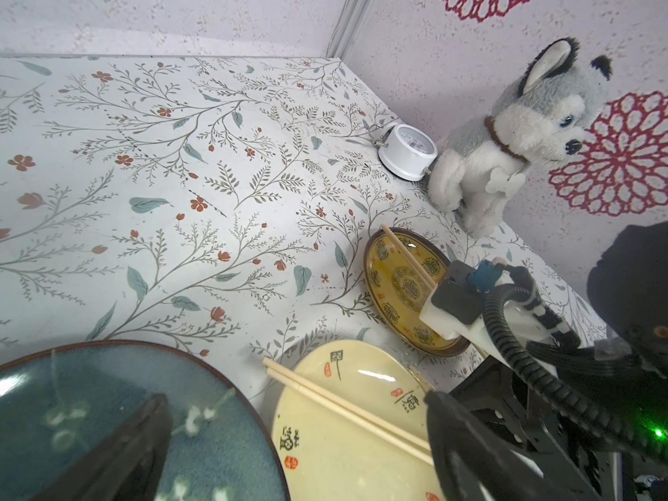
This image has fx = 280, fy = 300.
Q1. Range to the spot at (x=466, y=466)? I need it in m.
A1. About 0.079 m

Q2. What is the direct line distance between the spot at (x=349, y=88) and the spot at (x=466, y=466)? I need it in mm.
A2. About 611 mm

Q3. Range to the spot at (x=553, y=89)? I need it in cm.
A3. About 34.9 cm

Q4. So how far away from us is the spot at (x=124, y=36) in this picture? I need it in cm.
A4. About 33.8 cm

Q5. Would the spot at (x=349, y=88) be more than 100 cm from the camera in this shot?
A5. No

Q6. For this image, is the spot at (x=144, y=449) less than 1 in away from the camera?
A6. No

